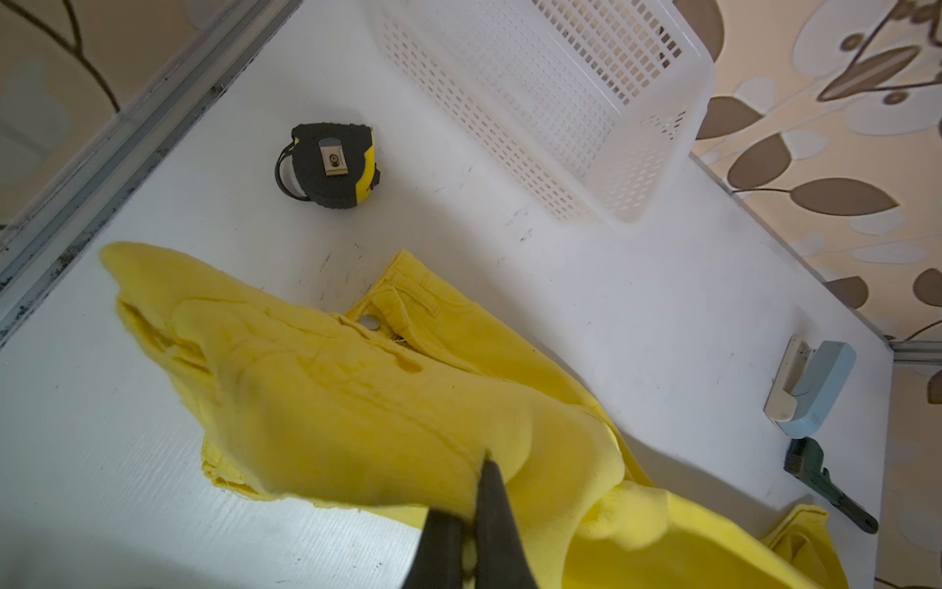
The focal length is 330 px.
Of the light blue stapler and the tape measure, the one with the larger depth is the light blue stapler.
The true length of the light blue stapler, not its pixel size, is 6.0 in.
The segment joining the tape measure at [331, 150] and the light blue stapler at [812, 375] has a length of 27.5 in.
